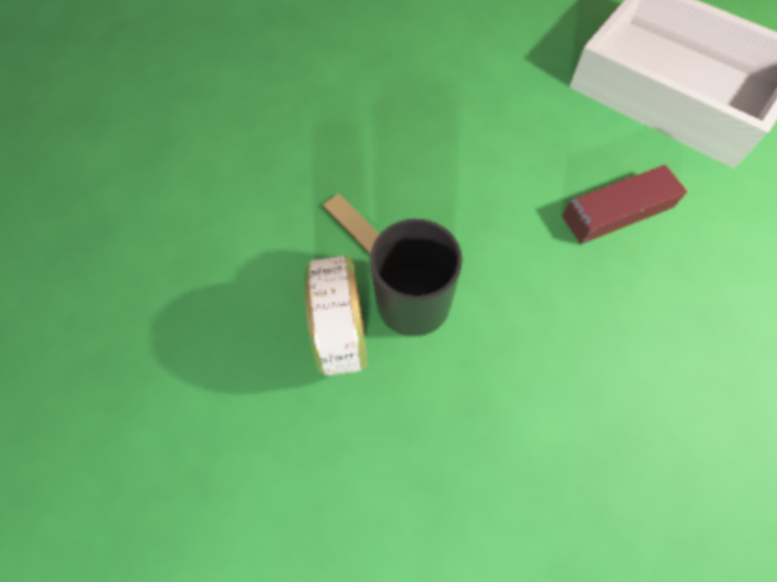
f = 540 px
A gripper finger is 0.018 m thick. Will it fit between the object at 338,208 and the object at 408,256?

Nope

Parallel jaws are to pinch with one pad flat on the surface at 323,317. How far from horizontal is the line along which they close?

Approximately 68 deg

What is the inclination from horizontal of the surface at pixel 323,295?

Approximately 2 deg

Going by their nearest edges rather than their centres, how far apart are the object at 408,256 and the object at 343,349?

Approximately 0.012 m

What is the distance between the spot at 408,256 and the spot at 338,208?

Approximately 0.090 m

